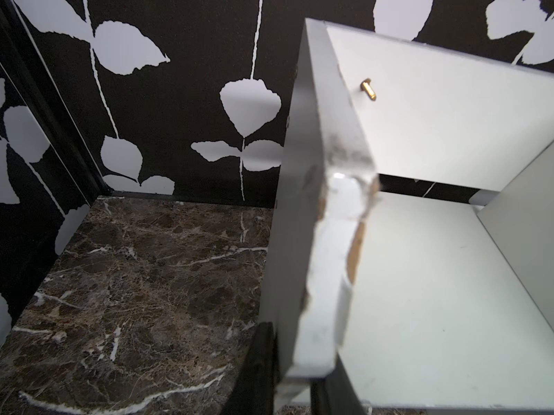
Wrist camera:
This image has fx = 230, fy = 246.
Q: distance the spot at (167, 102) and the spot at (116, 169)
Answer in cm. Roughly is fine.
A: 19 cm
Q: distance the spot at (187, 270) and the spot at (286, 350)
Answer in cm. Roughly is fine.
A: 39 cm
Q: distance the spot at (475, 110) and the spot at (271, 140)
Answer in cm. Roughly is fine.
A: 33 cm
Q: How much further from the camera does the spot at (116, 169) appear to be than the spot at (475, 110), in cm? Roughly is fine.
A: 34 cm
